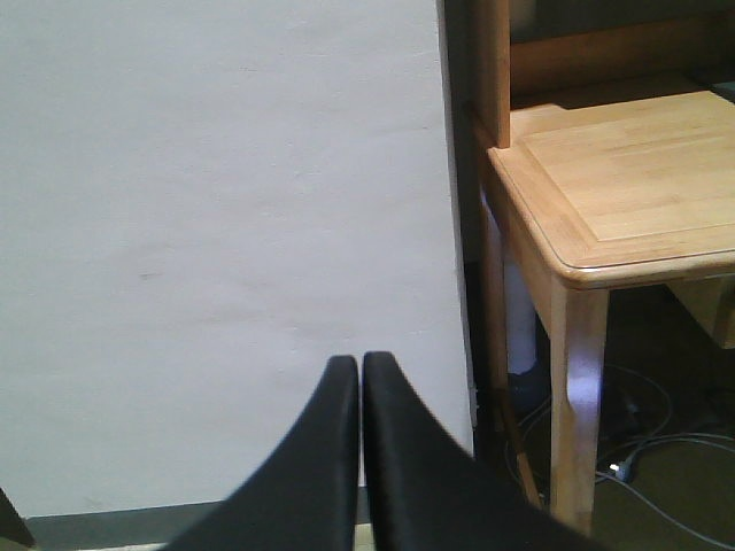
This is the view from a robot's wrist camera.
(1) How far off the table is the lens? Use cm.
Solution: 29.1
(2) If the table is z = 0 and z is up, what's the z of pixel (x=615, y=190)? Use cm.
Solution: 0.0
